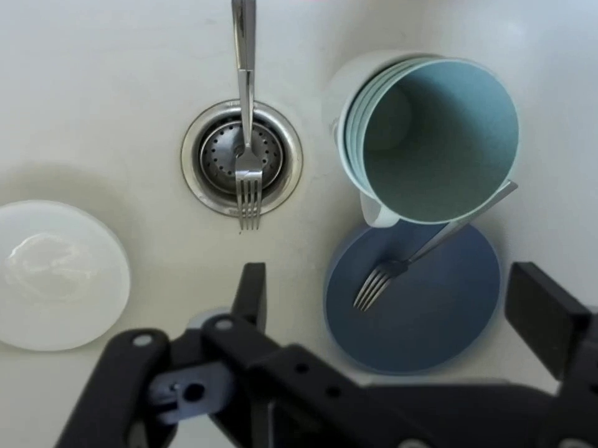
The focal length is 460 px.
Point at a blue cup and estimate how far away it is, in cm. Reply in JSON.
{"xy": [442, 140], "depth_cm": 31.7}
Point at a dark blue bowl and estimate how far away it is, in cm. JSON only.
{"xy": [430, 311], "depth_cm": 48.0}
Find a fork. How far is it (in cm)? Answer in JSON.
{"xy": [377, 287], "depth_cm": 48.2}
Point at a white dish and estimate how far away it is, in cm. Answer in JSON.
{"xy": [42, 274], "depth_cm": 41.2}
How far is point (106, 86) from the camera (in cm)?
38.4
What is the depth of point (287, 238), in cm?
46.5
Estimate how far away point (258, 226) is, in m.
0.454
